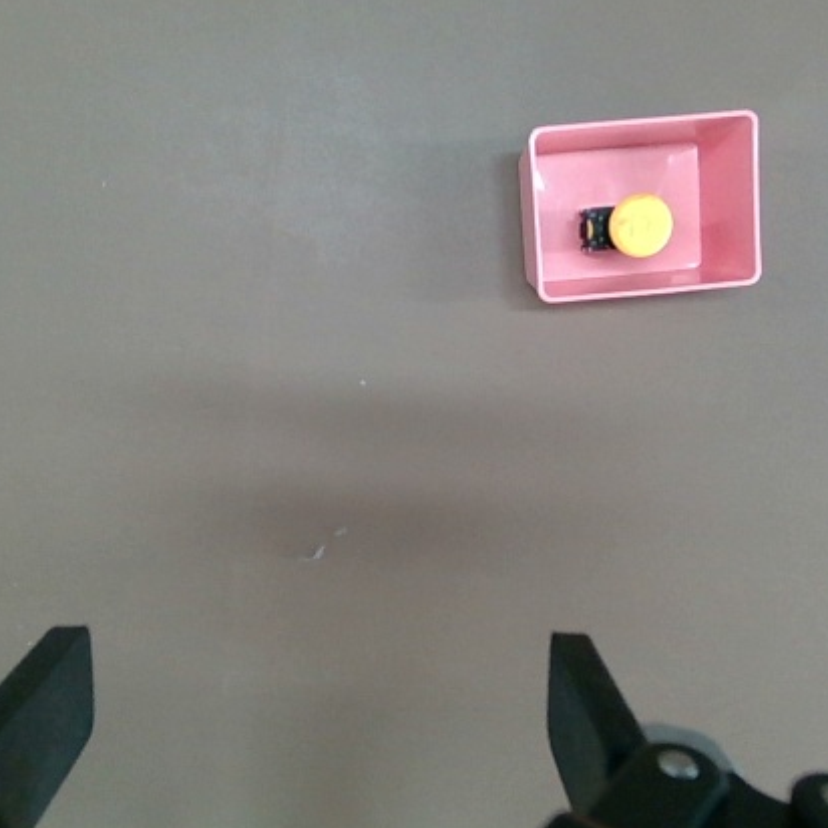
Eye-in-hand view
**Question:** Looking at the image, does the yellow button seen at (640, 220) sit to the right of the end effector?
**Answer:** yes

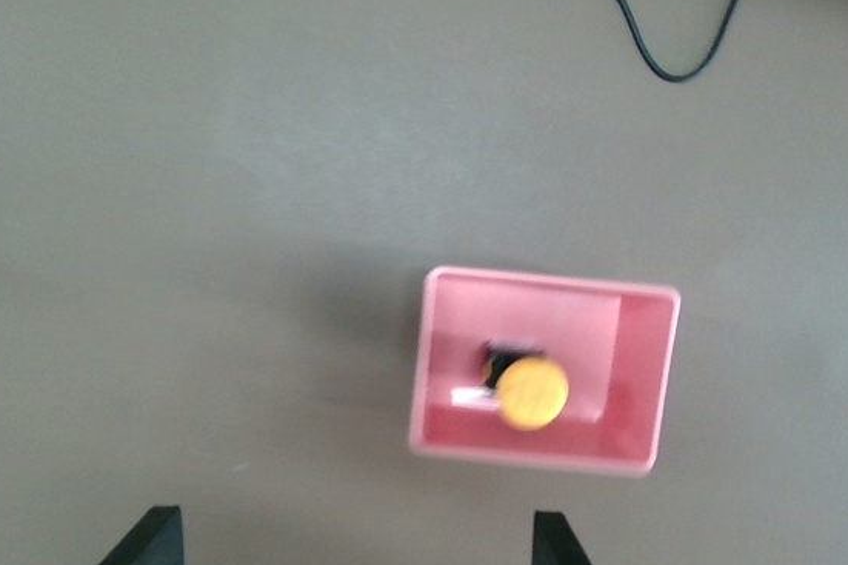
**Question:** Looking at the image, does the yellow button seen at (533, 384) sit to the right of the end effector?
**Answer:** yes

